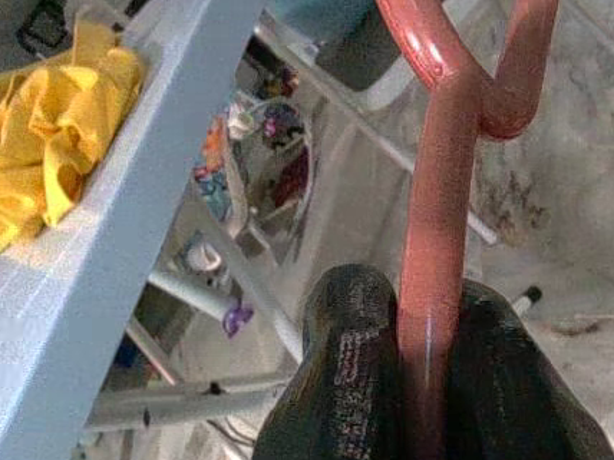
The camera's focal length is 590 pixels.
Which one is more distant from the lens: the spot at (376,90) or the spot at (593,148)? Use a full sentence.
Between the spot at (376,90) and the spot at (593,148), the more distant from the lens is the spot at (593,148).

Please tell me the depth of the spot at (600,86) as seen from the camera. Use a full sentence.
The spot at (600,86) has a depth from the camera of 112.0 cm.

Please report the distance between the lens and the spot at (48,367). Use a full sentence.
The spot at (48,367) appears at a camera distance of 36.5 cm.

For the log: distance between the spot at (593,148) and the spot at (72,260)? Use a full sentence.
The spot at (72,260) lies at a distance from the spot at (593,148) of about 96.7 cm.

